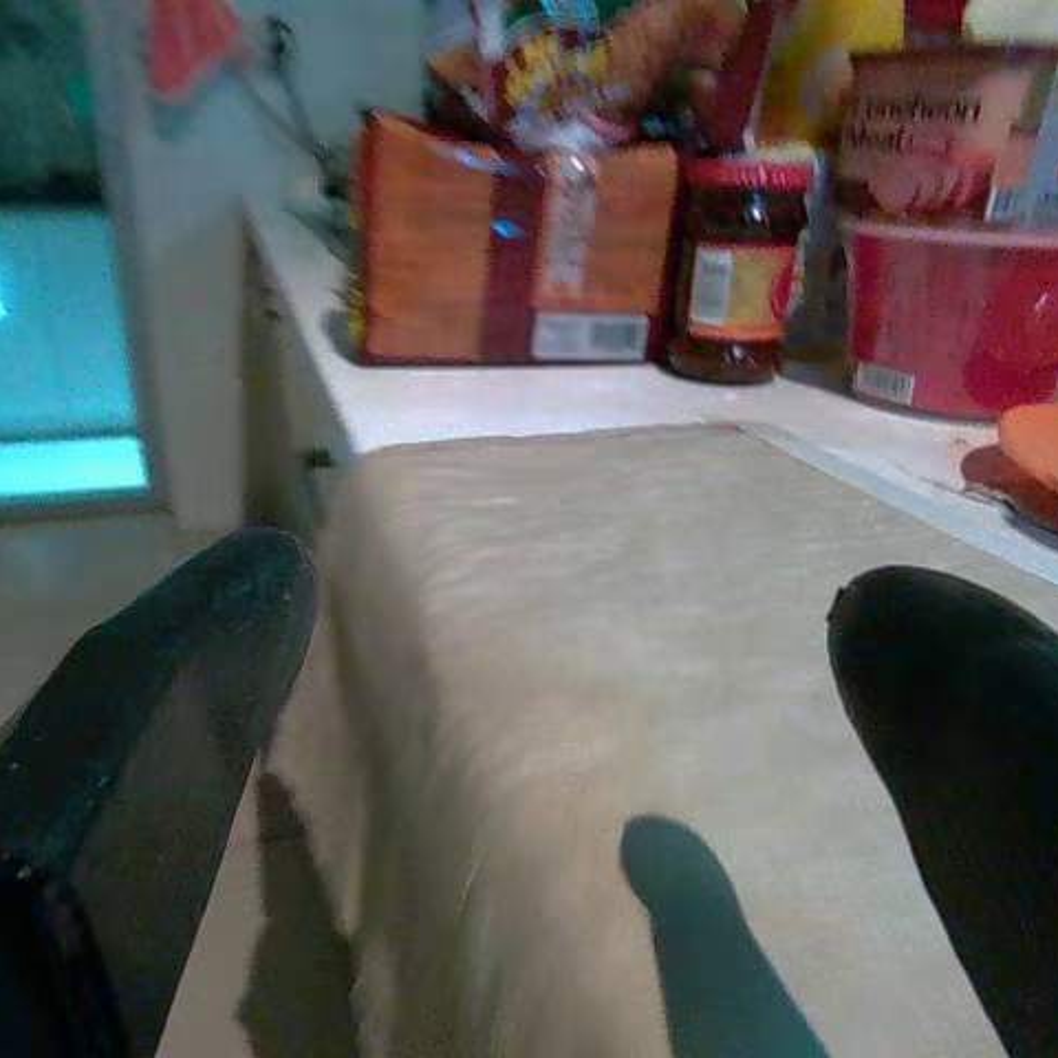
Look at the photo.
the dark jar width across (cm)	5
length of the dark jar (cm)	10
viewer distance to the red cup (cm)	39
